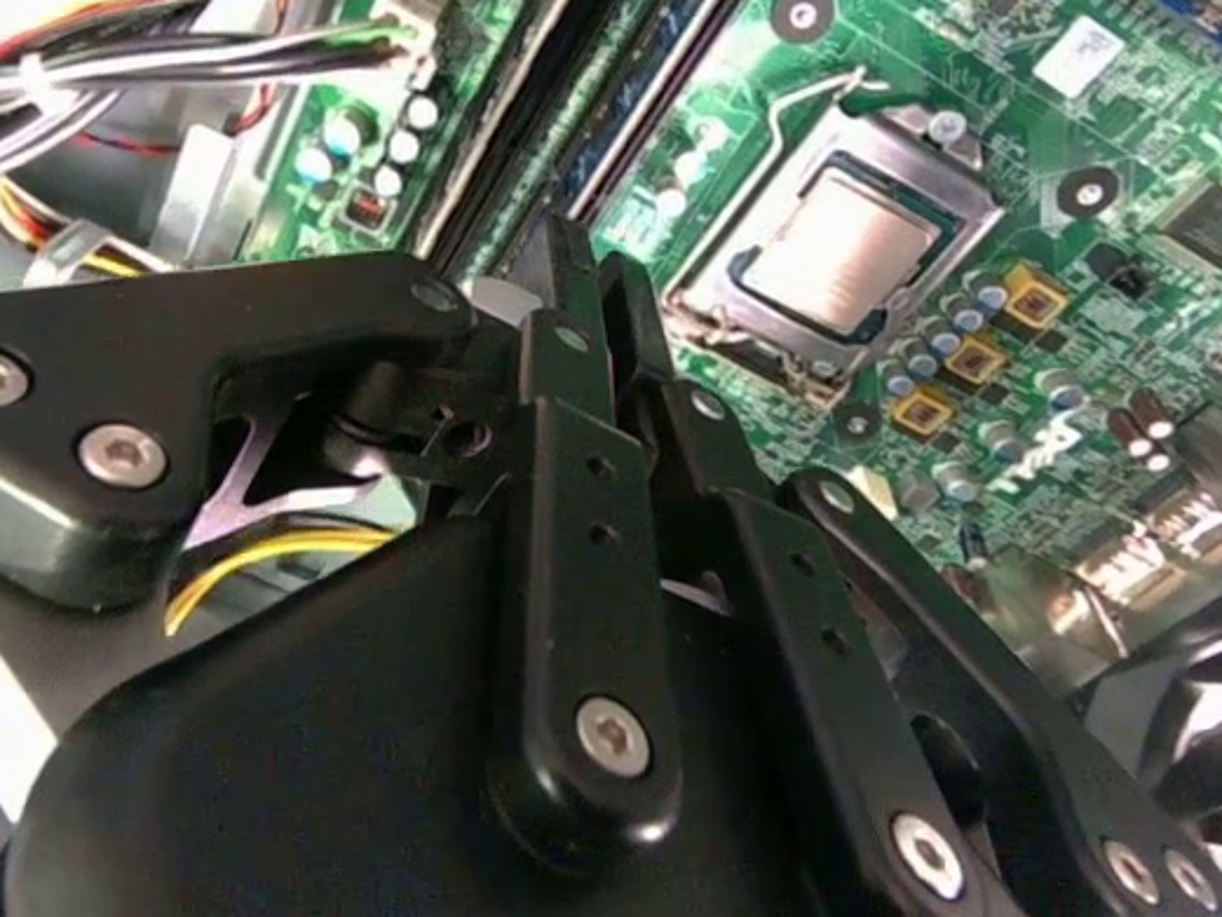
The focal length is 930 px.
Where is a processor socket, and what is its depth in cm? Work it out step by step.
Position in the image: (824, 259)
Opposite edges: (738, 356), (927, 141)
Apparent size = √((927 - 738)² + (356 - 141)²) = 286 px
Physical size ≈ 6.4 cm
Depth = focal length × physical size / apparent size = 930 × 6.4 / 286 = 20.8 cm
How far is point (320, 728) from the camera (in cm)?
6.3
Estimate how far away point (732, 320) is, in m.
0.218
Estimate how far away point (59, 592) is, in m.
0.071
